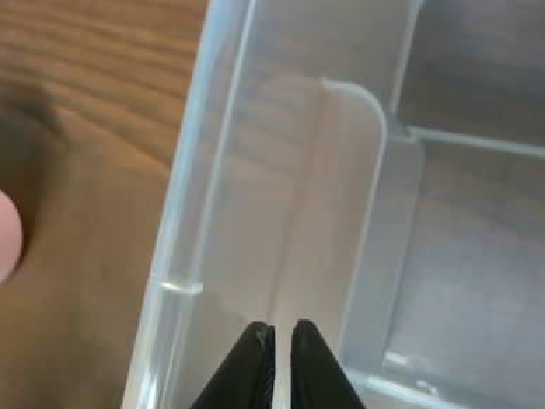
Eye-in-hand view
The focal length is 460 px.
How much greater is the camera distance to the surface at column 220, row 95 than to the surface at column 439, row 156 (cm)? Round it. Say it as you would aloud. three centimetres
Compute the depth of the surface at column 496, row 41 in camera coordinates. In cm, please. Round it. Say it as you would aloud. eighteen centimetres
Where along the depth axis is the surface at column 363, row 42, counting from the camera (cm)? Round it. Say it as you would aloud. nineteen centimetres
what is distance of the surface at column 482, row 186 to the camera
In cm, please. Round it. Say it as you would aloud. eighteen centimetres
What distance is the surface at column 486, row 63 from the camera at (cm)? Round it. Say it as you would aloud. eighteen centimetres
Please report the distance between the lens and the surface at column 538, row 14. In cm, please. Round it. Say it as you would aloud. seventeen centimetres
